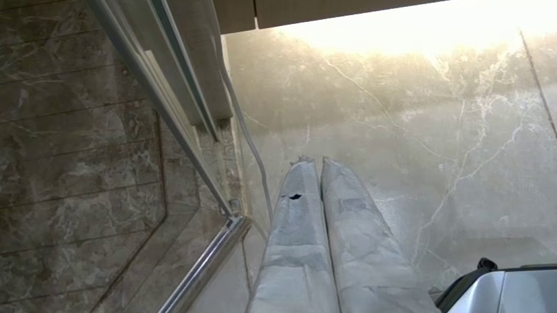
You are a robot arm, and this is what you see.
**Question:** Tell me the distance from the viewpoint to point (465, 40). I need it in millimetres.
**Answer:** 883 millimetres

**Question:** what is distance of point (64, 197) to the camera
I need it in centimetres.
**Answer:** 77.2 centimetres

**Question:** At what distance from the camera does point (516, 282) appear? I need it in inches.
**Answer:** 19.3 inches

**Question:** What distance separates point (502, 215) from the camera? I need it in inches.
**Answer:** 30.1 inches

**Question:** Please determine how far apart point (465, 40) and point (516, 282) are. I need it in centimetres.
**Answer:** 54.3 centimetres

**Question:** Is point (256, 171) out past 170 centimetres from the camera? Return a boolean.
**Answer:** False

